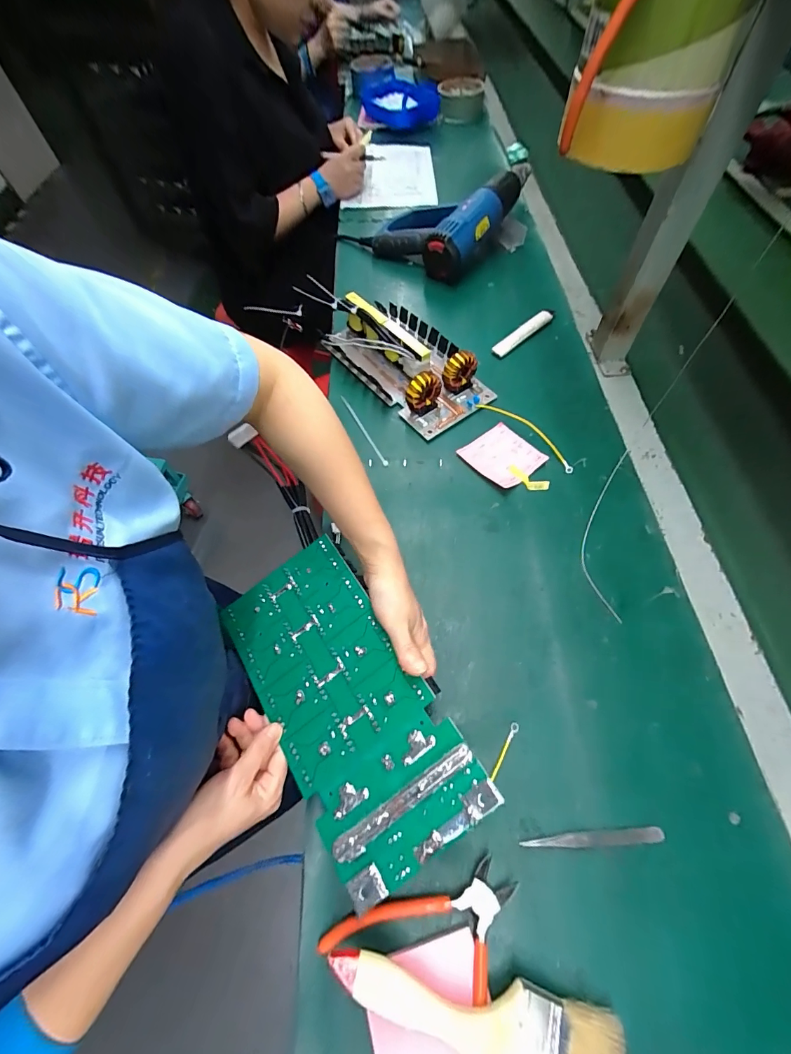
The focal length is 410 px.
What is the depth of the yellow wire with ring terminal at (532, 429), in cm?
53.7
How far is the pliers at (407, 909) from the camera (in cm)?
30.1
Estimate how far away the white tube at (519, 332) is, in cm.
64.0
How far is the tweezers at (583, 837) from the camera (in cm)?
33.4
